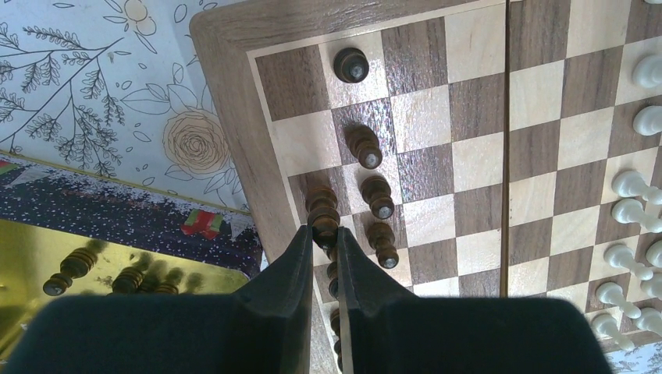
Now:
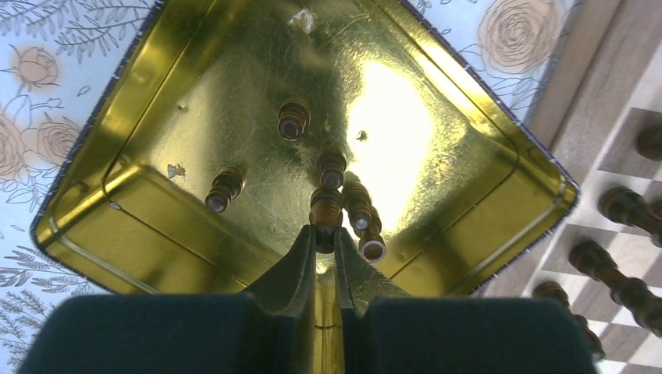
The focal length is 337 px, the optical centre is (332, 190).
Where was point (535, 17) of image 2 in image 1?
[200, 130]
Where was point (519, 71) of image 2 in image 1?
[219, 167]
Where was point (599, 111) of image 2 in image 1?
[265, 189]
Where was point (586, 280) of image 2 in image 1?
hidden
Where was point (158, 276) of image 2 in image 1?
out of view
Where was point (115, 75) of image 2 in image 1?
out of view
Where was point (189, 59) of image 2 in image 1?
out of view
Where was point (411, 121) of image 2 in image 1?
hidden
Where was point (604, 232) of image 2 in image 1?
hidden
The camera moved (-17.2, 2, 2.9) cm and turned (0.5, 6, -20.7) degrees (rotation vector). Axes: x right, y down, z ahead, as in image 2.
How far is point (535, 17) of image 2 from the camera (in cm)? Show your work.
Same point in image 1: (200, 130)
Lens distortion: small
With the camera's turn undone = (200, 130) rotated by (-0.5, -6, 20.7) degrees = (190, 79)
Disparity in x = 190 − 535 = -345 px
Pixels from centre = 190 − 332 = -142 px
Depth = (focal length × move right − pixels from centre × move ahead) / disparity = (337 × (-17.2) − (-142) × 2.9) / (-345) = (-5796.4 − (-411.8)) / (-345) = -5384.6 / (-345) = 15.6 cm
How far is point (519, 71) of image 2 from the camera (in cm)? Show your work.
Same point in image 1: (219, 167)
Lens distortion: small
With the camera's turn undone = (219, 167) rotated by (-0.5, -6, 20.7) degrees = (195, 123)
Disparity in x = 195 − 519 = -324 px
Pixels from centre = 195 − 332 = -137 px
Depth = (focal length × move right − pixels from centre × move ahead) / disparity = (337 × (-17.2) − (-137) × 2.9) / (-324) = (-5796.4 − (-397.3)) / (-324) = -5399.1 / (-324) = 16.7 cm
